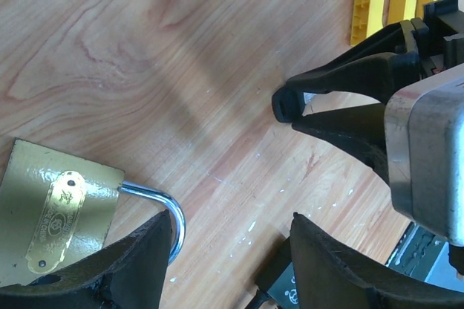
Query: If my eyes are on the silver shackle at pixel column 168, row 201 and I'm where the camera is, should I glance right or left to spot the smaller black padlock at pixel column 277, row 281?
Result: Right
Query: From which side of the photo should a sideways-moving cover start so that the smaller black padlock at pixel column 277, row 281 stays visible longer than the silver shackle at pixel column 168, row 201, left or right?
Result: Left
